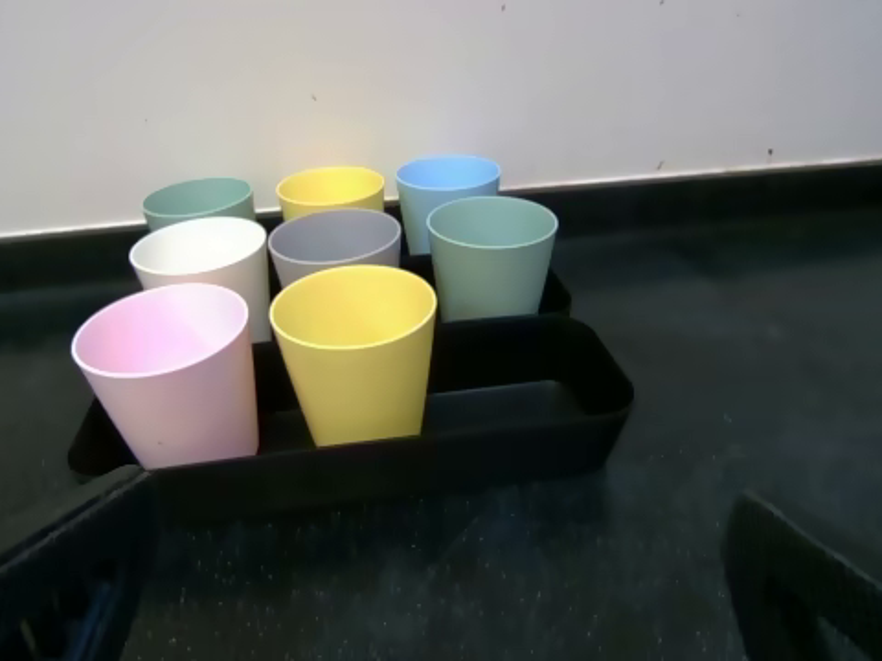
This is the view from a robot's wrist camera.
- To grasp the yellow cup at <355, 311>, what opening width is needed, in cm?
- 6.3 cm
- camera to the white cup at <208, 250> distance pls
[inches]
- 14.0 in
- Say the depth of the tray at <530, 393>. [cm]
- 34.8 cm
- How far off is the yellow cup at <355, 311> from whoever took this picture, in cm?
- 30.0 cm
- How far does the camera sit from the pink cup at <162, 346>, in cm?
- 29.4 cm
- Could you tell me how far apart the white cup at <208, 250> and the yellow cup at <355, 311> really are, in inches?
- 4.5 in
